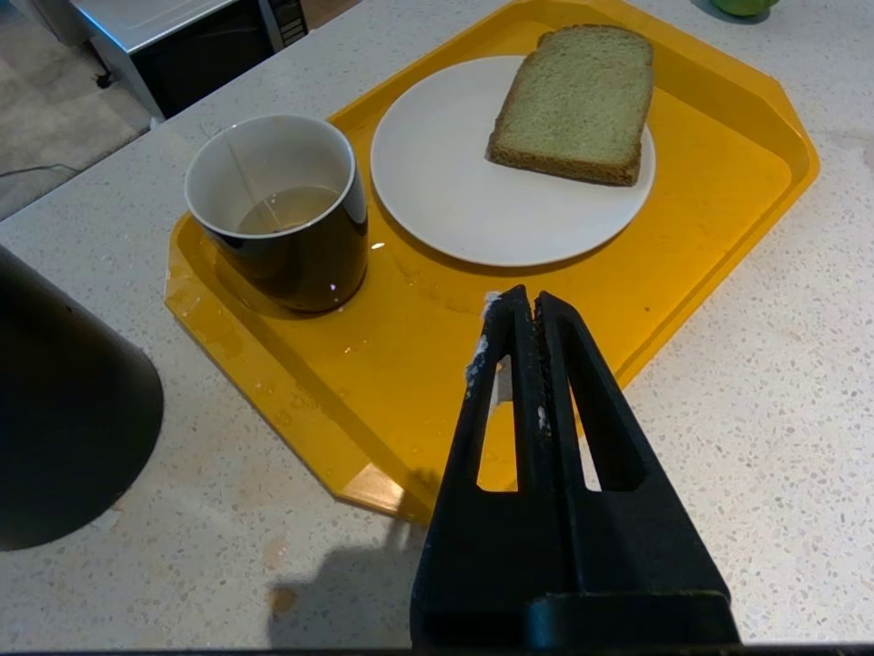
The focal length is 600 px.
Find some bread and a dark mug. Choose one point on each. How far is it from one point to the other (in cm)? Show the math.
Bread: pixel (567, 133), depth ≈ 41.6 cm
Dark mug: pixel (276, 201), depth ≈ 36.2 cm
Difference in the image plane ≈ 19.4 cm
Depth difference = 41.6 - 36.2 = 5.4 cm
Straight-line distance = sqrt(difference in the image plane^2 + depth difference^2) = sqrt(19.4^2 + 5.4^2) = 20.1 cm
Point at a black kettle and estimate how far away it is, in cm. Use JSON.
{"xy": [28, 399], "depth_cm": 25.9}
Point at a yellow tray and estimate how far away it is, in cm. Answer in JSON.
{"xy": [349, 374], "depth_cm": 35.9}
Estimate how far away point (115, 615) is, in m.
0.296
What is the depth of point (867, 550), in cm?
30.8
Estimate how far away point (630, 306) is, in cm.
38.1
